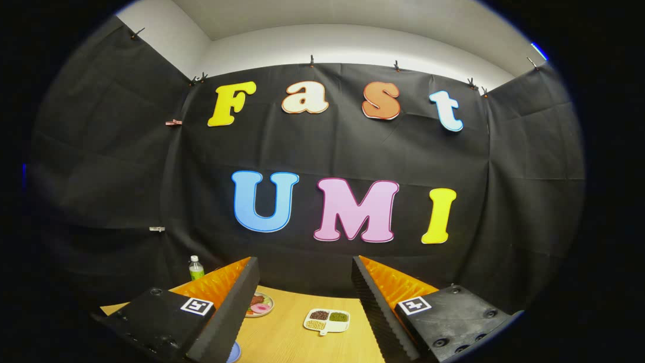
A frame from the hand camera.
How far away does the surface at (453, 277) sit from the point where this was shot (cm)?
73 cm
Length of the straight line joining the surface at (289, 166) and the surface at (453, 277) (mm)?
1084 mm
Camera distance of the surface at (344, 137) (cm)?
80 cm
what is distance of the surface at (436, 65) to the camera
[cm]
82 cm
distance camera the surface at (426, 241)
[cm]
75 cm
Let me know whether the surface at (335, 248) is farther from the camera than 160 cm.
no
